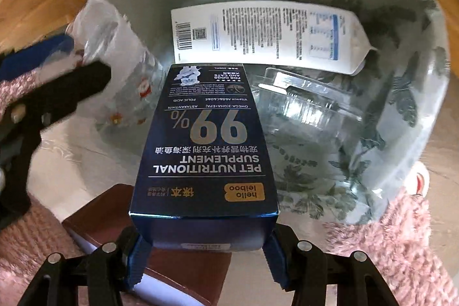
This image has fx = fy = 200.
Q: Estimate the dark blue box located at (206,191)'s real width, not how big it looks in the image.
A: 0.057 meters
